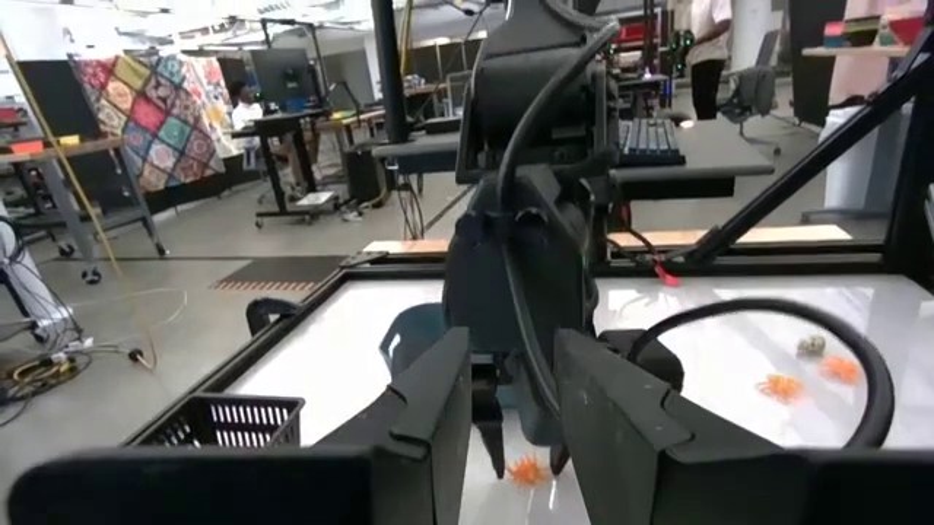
Relative to the jaws, the side-to-side position of the orange spider located at (780, 387) is 24.6 centimeters to the right.
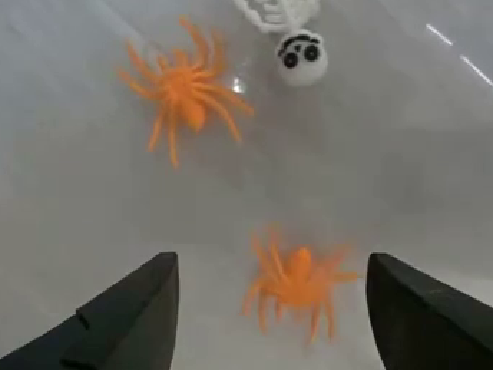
Relative to the jaws, the side-to-side position of the orange spider located at (187, 89) is 2.3 centimeters to the left.
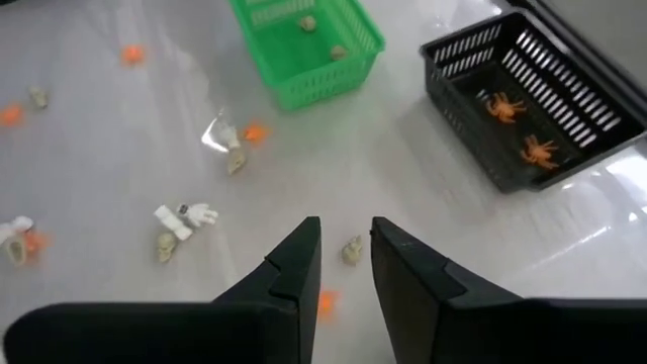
Relative to the jaws, the side-to-side position of the orange spider located at (501, 109) is 16.2 centimeters to the right.
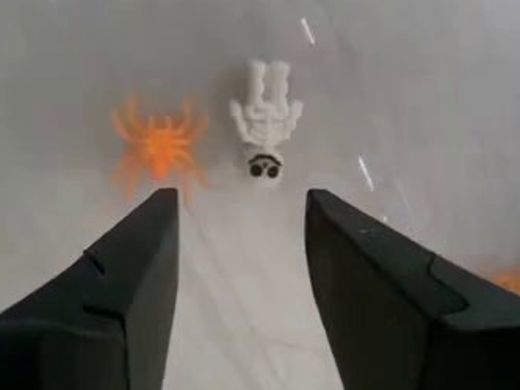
Relative to the jaws, the side-to-side position of the orange spider located at (157, 151) is 2.4 centimeters to the left.
